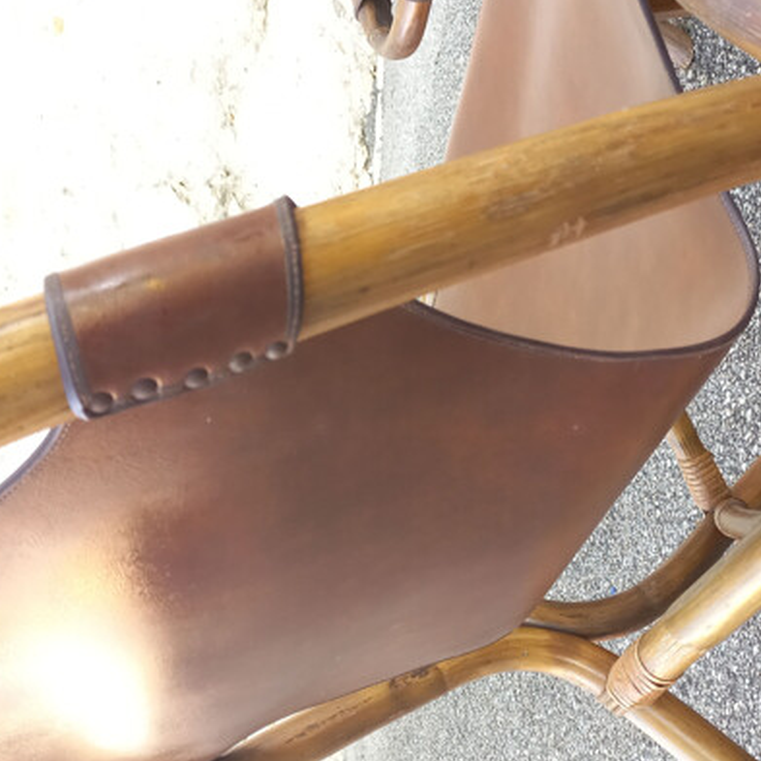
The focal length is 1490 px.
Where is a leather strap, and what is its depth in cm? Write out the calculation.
Location: (177, 312)
Opposite edges: (59, 361), (301, 258)
Size in pixels = sqrt((301 - 59)^2 + (361 - 258)^2) = 263 px
Actual size: about 11.7 cm
Depth = focal length * actual size / size in pixels = 1490 * 11.7 / 263 = 66.3 cm
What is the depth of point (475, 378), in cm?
84.3
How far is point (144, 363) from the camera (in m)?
0.665
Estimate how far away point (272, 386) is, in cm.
78.2
